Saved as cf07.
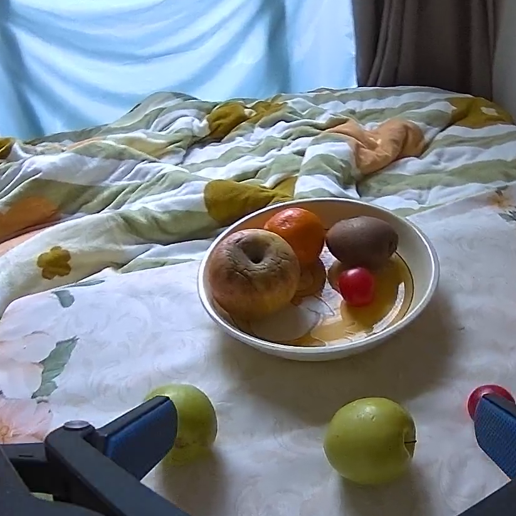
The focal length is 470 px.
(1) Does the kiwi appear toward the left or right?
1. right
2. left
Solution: 1
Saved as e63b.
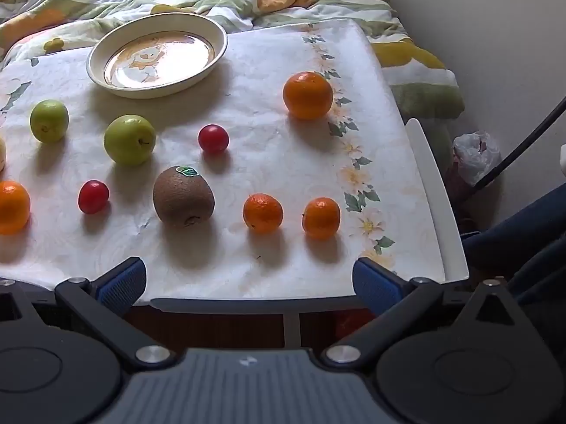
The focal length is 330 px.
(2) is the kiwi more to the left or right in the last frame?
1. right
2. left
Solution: 2
